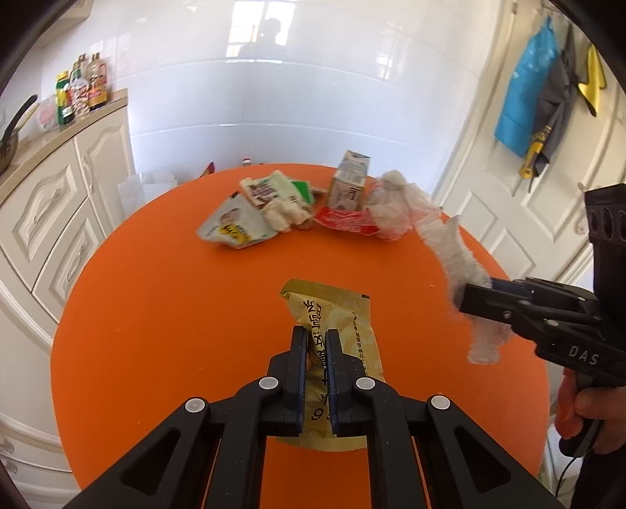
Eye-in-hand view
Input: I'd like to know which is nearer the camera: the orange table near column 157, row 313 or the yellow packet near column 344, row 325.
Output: the yellow packet
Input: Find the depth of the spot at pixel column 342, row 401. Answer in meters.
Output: about 0.067 meters
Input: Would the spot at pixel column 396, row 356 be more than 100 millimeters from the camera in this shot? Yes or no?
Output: yes
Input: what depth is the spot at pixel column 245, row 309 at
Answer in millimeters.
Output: about 178 millimeters
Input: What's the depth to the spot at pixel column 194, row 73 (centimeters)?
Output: about 62.7 centimeters
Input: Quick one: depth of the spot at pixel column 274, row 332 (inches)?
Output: about 6.7 inches
